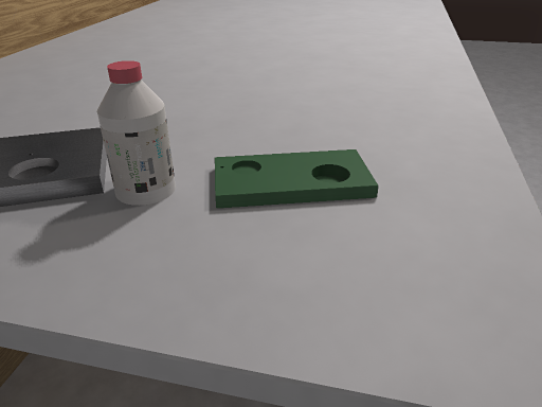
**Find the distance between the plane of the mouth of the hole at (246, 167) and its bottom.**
7 mm.

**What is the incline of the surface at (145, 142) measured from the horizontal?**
90°.

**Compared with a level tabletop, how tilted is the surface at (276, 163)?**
0°.

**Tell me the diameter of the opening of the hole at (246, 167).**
33 mm.

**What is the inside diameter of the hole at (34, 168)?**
51 mm.

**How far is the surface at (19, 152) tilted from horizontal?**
0°.

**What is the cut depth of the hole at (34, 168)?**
11 mm.

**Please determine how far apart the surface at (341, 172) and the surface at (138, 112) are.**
227 mm.

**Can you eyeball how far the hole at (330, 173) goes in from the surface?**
14 mm.

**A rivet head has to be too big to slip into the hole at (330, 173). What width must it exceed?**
42 mm.

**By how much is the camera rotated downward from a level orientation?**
32°.

